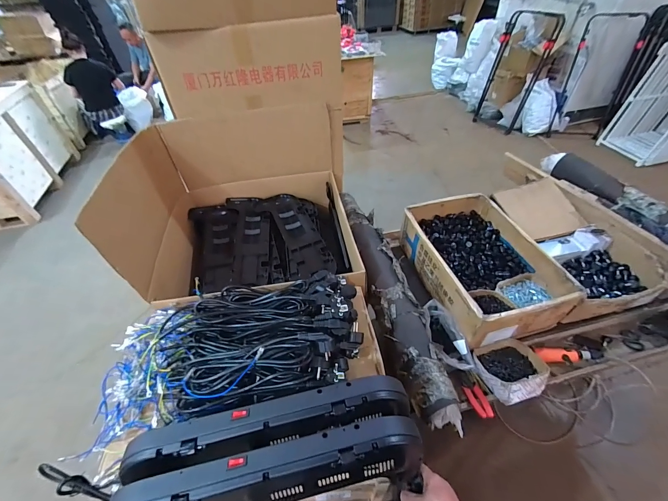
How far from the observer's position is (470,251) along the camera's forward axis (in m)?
1.132

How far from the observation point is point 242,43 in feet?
2.782

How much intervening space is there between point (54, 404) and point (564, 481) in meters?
2.451

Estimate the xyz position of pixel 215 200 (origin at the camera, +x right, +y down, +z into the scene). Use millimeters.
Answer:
(-462, -194, 1167)

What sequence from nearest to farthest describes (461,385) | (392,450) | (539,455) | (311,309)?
1. (392,450)
2. (311,309)
3. (461,385)
4. (539,455)

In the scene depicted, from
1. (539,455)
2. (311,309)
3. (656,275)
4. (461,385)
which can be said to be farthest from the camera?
(539,455)

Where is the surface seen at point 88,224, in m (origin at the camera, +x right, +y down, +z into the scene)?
(-0.514, -0.055, 0.627)

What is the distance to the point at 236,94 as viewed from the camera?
938mm

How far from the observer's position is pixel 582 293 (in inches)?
34.33

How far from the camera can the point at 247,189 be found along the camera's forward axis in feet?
3.915

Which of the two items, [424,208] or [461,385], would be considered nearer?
[461,385]

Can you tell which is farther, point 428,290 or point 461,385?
point 428,290

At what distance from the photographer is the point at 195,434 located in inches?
18.44

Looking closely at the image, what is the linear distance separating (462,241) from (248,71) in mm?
940

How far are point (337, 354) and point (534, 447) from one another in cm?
132.7

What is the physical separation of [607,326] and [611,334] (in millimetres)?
42

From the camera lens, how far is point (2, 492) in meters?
1.294

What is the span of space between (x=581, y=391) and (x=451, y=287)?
119.1cm

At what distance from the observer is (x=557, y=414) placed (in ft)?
4.496

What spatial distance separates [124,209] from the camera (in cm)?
76.8

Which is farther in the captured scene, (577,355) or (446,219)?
(446,219)

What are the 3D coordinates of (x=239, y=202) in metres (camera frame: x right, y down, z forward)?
(-0.372, -0.191, 1.182)

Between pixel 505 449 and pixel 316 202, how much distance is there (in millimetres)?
1392
